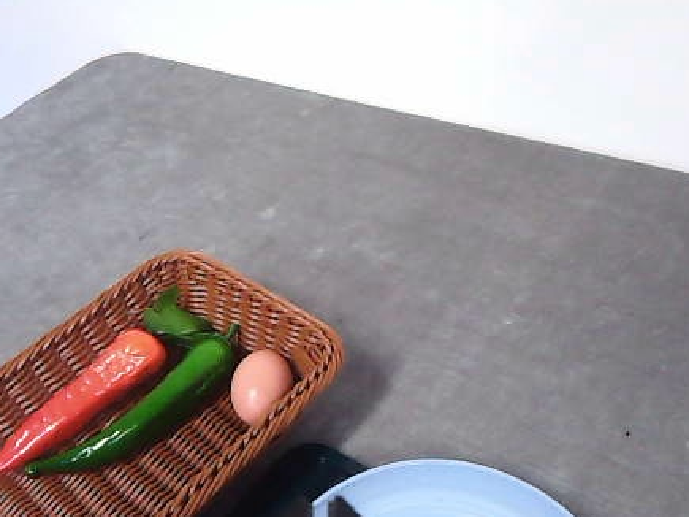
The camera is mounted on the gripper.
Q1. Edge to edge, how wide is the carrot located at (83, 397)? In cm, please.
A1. Around 3.0 centimeters

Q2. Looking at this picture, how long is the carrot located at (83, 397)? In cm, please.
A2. Around 13.5 centimeters

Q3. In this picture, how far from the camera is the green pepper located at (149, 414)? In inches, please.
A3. Around 18.8 inches

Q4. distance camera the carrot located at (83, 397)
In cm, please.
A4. Around 49.3 centimeters

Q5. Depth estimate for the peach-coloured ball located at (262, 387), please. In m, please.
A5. Around 0.466 meters

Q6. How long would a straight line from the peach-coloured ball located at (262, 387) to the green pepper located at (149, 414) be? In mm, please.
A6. Around 79 millimeters

